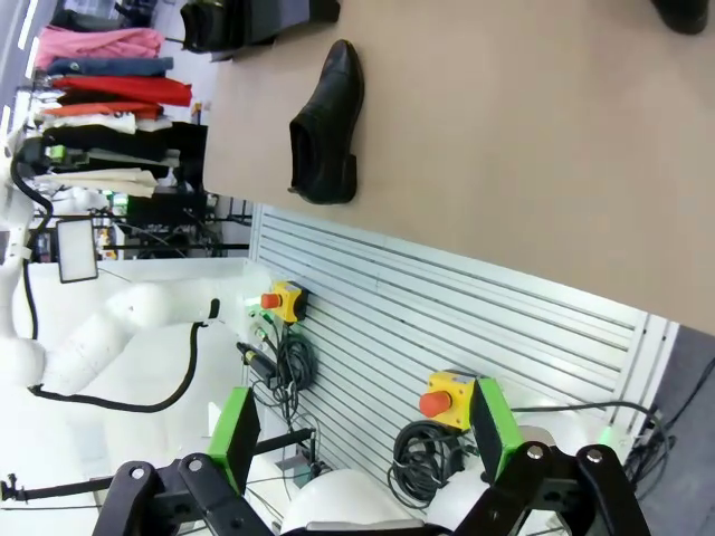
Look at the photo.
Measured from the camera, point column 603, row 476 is 4 inches away.
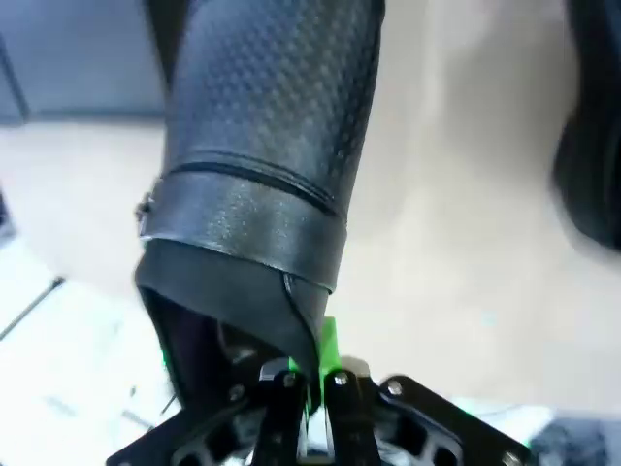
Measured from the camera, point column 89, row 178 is 15 inches away.
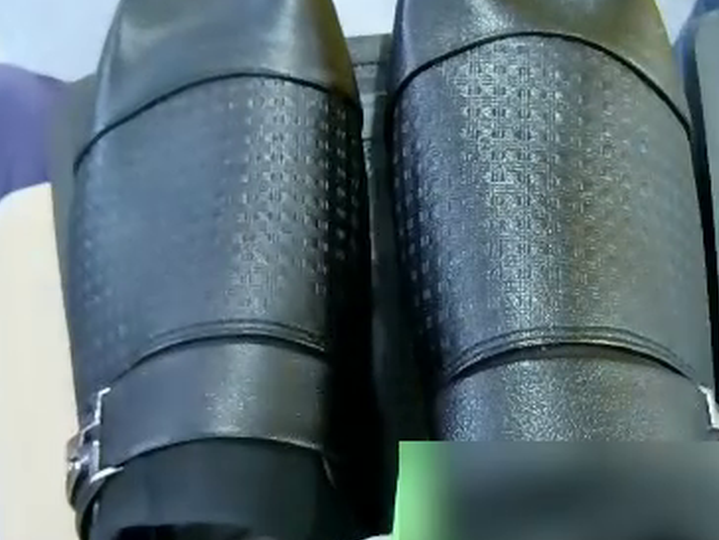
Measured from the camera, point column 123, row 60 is 8 inches away.
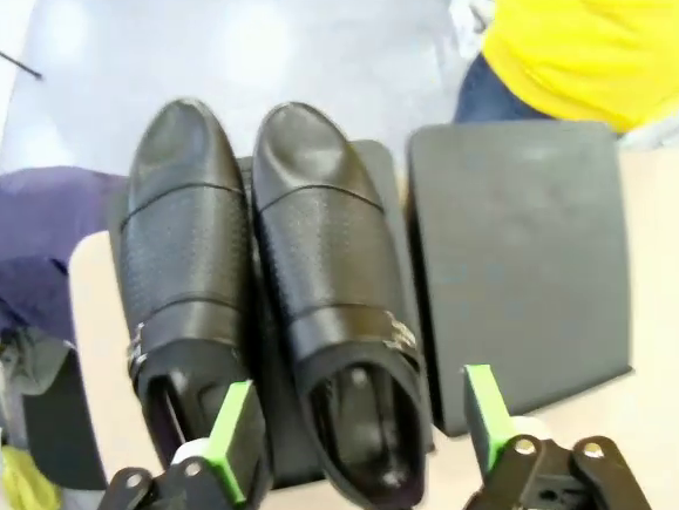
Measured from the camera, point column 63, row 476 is 30 inches away.
